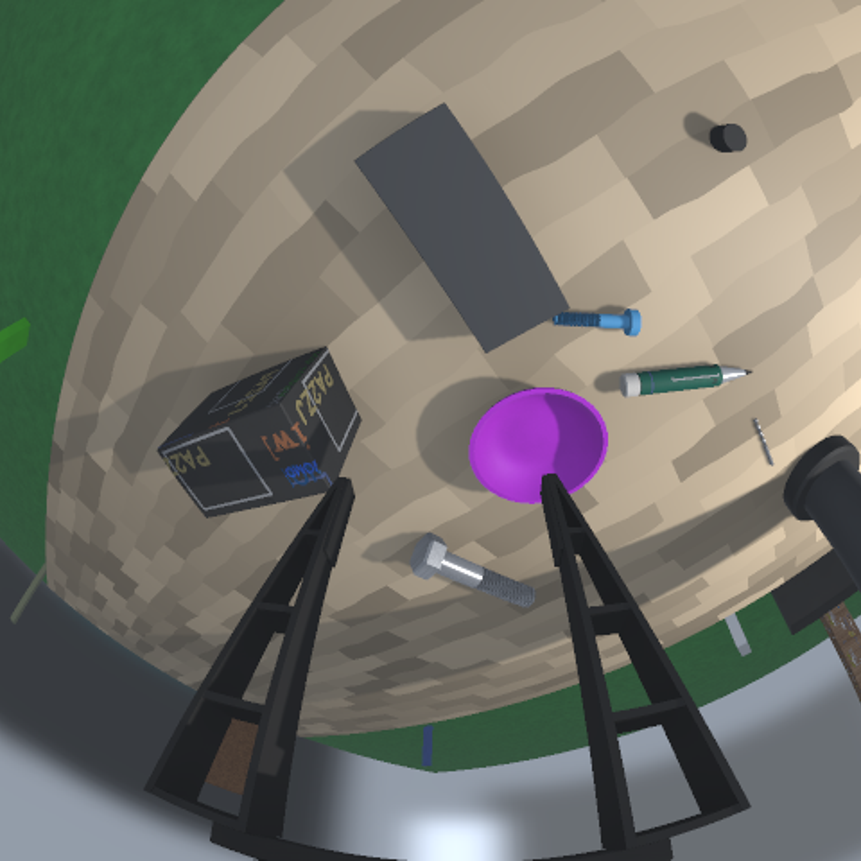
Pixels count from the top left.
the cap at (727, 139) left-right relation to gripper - Right
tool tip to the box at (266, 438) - 9.4 cm
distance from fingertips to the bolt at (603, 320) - 12.7 cm
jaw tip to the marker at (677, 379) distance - 16.0 cm
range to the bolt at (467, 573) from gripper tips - 17.8 cm
